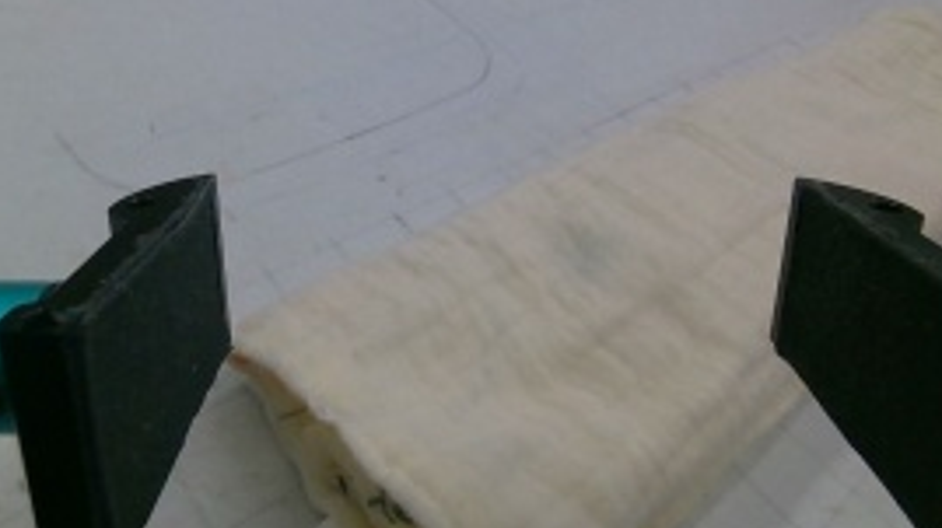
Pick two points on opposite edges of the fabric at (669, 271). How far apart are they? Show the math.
Real span ≈ 8.3 cm
Edges: (604, 141), (752, 438)
Apparent span = sqrt((752 - 604)^2 + (438 - 141)^2) = 332 px
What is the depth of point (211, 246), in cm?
9.3
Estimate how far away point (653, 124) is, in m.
0.218
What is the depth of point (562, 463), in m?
0.133
